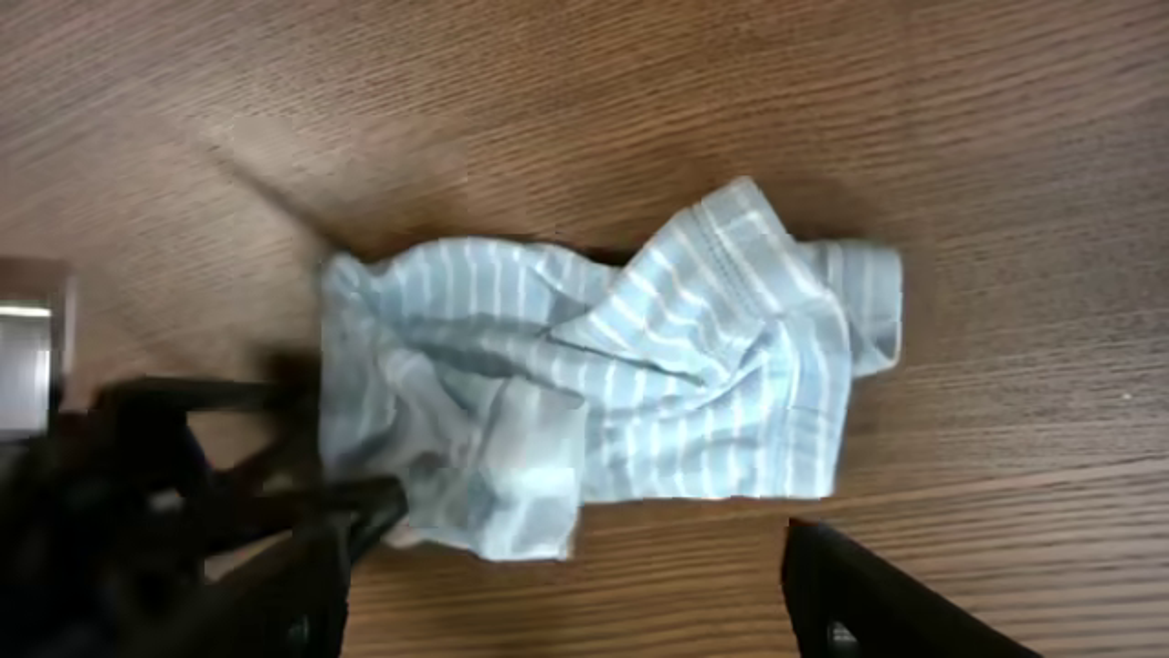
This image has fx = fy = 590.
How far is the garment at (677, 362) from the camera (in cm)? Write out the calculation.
Actual size ≈ 21.6 cm
Edge pixels: (323, 431), (898, 320)
Size in pixels = √((898 − 323)² + (431 − 320)²) = 586 px
Depth = focal length × actual size ÷ size in pixels = 590 × 21.6 ÷ 586 = 21.7 cm
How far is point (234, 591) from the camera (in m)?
0.067
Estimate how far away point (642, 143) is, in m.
0.205
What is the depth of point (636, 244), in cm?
21.6
